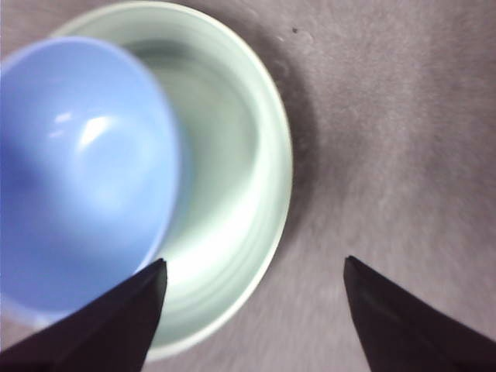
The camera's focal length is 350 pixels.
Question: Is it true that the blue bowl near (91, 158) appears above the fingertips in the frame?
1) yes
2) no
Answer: 1)

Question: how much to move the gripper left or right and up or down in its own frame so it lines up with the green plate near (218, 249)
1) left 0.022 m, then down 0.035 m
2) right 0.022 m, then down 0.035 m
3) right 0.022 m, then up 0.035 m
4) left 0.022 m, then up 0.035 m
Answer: 1)

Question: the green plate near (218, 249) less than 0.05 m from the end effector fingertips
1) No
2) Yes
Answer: 1)

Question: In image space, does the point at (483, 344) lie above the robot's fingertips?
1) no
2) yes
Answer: 1)

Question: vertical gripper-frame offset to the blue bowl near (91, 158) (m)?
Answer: Up 0.005 m

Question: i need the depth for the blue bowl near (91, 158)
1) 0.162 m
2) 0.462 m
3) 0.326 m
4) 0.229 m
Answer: 4)

